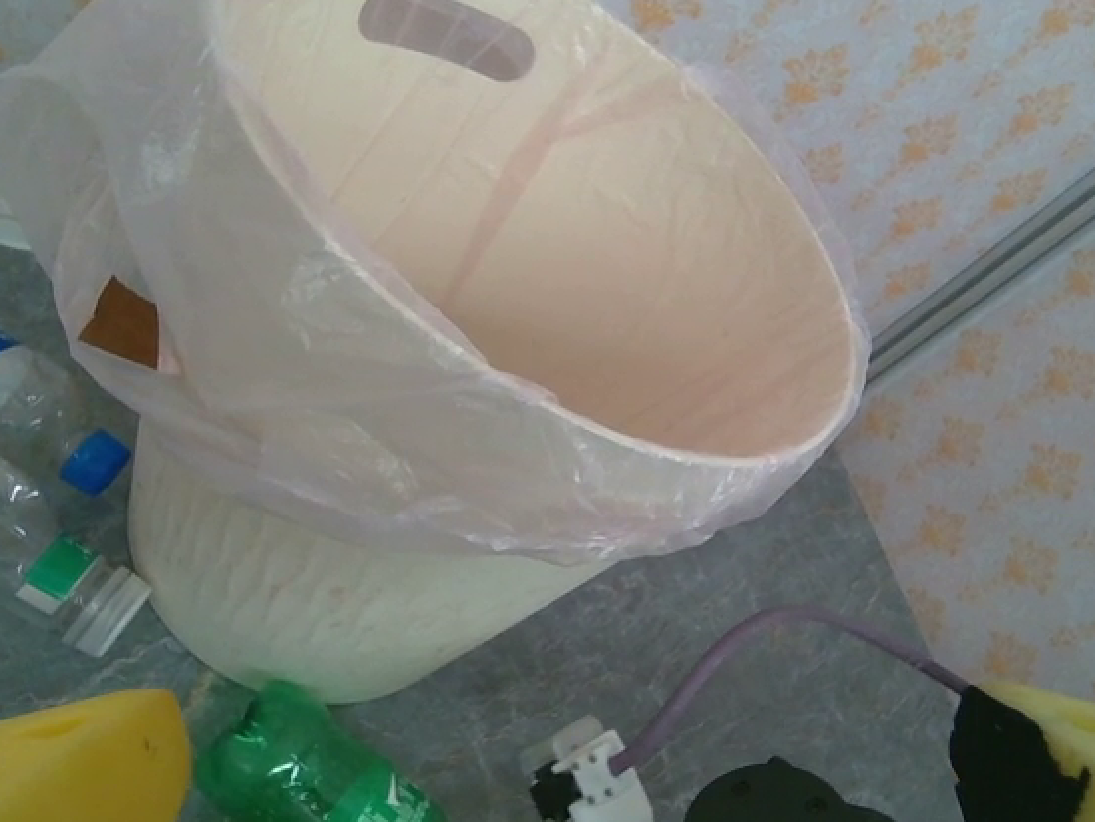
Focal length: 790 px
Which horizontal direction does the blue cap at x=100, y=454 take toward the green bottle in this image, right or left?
right
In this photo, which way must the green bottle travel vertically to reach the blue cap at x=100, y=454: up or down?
up
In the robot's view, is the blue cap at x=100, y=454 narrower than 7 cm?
yes
